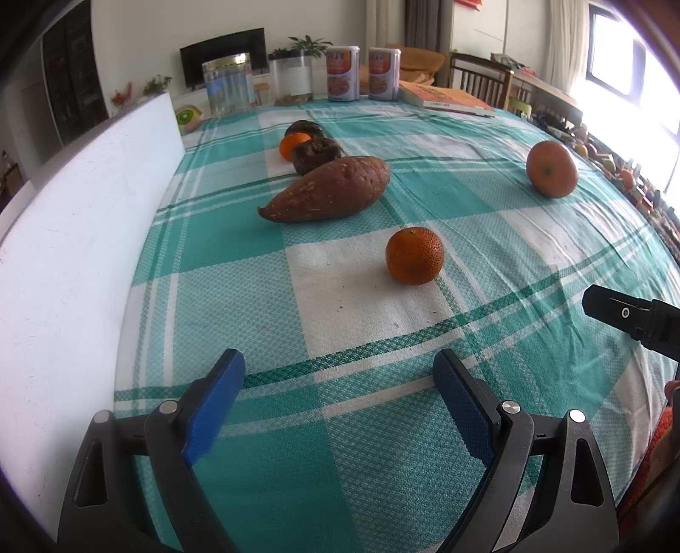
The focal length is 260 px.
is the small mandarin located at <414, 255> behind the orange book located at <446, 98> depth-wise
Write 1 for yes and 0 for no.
0
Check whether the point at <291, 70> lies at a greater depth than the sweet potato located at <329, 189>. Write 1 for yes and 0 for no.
1
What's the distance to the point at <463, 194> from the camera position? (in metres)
0.207
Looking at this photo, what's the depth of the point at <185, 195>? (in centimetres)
21.8
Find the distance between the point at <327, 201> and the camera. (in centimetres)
16.1
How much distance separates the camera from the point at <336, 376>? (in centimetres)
11.2
